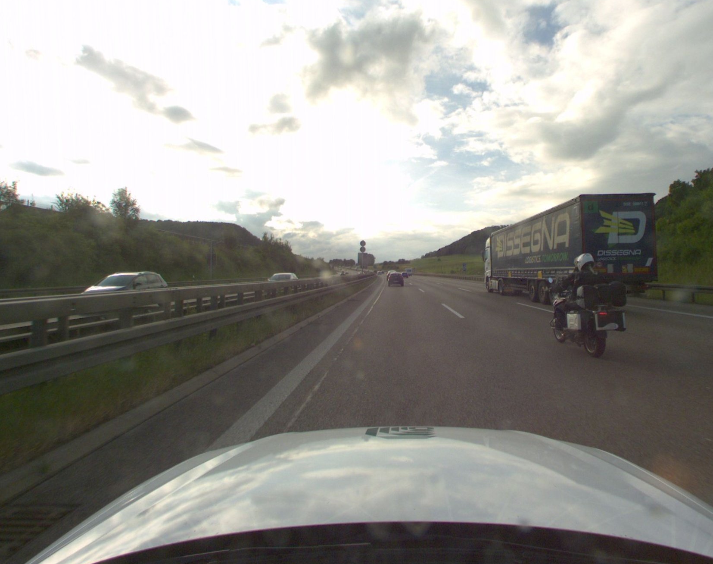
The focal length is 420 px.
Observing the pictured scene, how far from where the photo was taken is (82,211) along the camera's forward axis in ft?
145

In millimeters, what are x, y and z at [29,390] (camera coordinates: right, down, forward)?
(-2939, 962, 4141)

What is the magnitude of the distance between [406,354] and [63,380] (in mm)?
5150

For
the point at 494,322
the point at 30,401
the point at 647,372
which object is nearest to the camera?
the point at 30,401

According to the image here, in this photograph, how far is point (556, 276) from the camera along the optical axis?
632 inches

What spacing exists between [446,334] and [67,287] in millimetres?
27256

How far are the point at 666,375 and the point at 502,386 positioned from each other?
2.43 meters

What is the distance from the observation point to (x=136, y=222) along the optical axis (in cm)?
5202

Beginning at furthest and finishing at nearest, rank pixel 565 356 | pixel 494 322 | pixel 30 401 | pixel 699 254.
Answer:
pixel 699 254 → pixel 494 322 → pixel 565 356 → pixel 30 401

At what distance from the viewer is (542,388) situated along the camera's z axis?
5233 mm

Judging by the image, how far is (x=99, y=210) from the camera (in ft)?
150

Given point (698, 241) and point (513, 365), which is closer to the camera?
point (513, 365)

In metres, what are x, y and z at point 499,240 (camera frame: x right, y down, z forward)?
(8.93, -2.54, 25.01)

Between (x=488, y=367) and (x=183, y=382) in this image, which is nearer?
(x=183, y=382)

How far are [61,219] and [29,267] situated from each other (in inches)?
432

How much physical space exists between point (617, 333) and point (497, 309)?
430 inches

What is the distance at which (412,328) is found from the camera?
11321mm

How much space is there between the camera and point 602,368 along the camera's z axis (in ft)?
20.0

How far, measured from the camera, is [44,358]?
409 centimetres

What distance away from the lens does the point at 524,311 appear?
15.2m

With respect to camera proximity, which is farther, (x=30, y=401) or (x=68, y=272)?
(x=68, y=272)

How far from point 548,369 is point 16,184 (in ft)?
144

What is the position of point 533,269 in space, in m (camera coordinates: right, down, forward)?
(8.27, -0.57, 18.59)
